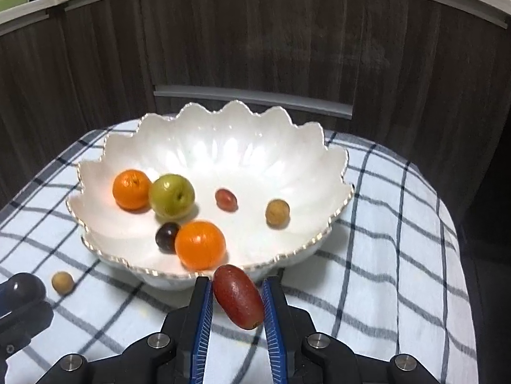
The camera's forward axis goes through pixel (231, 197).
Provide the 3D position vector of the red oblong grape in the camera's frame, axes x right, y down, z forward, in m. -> (0.000, 0.037, 0.114)
